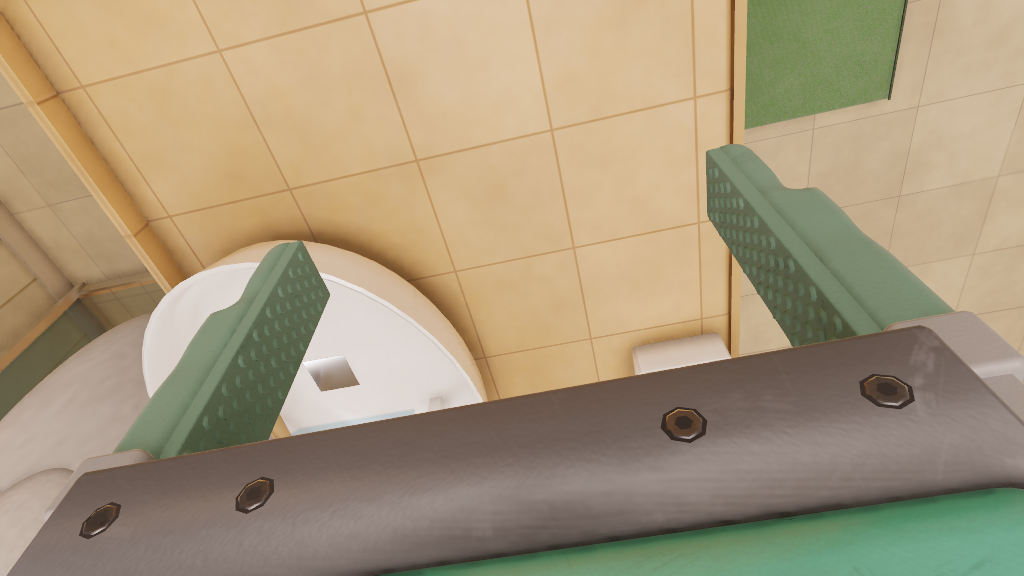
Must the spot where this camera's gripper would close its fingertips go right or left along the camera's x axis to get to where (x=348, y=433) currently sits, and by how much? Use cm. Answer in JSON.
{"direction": "left", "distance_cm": 1.8}

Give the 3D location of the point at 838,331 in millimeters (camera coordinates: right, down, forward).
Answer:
(51, 7, 85)

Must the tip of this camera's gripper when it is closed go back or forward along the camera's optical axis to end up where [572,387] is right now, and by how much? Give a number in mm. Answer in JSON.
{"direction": "back", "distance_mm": 85}

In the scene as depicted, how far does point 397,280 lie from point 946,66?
5.575 ft

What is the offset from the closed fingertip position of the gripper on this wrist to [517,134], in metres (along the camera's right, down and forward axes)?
(0.010, -0.201, 0.620)

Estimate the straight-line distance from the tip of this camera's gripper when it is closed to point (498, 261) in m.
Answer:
0.74

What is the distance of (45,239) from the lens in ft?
6.00

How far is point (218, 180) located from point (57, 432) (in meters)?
0.72

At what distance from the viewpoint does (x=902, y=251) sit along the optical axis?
1.91m

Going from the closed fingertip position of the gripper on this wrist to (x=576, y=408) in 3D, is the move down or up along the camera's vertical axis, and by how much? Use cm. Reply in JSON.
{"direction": "down", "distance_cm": 3.1}

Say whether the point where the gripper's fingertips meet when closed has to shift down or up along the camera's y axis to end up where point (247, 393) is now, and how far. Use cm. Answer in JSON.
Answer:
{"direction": "down", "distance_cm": 3.9}

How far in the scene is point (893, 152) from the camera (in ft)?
5.55

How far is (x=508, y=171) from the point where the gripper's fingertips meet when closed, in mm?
671

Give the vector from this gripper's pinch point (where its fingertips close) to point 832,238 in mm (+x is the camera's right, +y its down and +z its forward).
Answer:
(60, 8, -54)

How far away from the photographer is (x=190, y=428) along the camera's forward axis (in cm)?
9.8

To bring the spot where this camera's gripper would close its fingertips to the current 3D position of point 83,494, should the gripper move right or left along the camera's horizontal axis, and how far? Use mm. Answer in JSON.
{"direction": "left", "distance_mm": 54}

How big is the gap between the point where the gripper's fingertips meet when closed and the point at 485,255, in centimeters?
73.9

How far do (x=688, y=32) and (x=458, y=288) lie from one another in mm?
511

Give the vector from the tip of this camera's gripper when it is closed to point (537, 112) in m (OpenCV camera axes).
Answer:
(0.038, -0.227, 0.602)

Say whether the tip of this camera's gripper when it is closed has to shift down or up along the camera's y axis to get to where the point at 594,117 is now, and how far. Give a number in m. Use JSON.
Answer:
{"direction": "up", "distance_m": 0.221}
